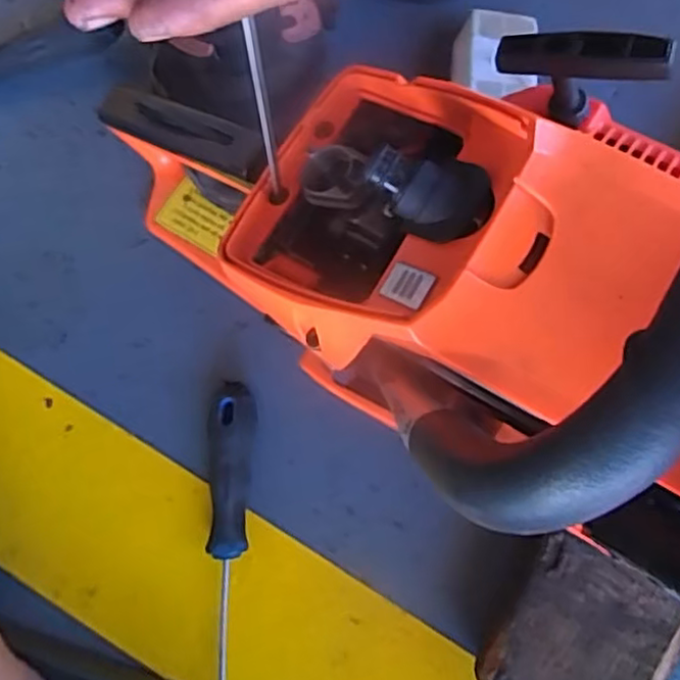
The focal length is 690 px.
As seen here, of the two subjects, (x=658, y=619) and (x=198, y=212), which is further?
(x=198, y=212)

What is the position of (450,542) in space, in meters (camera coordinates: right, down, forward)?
(0.067, 0.119, 0.419)

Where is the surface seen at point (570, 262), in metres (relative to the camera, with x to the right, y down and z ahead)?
(0.079, -0.026, 0.226)

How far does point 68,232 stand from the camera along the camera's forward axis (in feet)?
1.58

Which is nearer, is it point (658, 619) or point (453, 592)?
point (658, 619)

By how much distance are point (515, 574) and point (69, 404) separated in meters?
0.29

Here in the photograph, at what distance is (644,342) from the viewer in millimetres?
153

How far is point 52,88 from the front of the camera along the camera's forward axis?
490mm

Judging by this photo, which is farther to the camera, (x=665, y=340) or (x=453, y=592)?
(x=453, y=592)

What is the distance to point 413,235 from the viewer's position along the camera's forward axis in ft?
0.83

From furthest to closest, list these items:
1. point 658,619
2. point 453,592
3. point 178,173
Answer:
point 178,173
point 453,592
point 658,619

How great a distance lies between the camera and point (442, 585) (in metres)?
0.42

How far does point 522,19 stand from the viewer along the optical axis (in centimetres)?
43.4

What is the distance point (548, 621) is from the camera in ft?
1.24

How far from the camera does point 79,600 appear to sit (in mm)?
446

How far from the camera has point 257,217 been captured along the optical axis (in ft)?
1.01

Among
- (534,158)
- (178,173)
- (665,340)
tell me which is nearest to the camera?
(665,340)

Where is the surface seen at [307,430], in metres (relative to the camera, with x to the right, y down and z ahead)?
(-0.019, 0.055, 0.443)

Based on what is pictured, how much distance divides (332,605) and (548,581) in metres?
0.13

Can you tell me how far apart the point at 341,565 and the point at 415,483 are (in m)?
0.06

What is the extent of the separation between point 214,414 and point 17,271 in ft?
0.55

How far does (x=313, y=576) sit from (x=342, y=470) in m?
0.06

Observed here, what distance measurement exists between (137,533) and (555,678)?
25.4cm
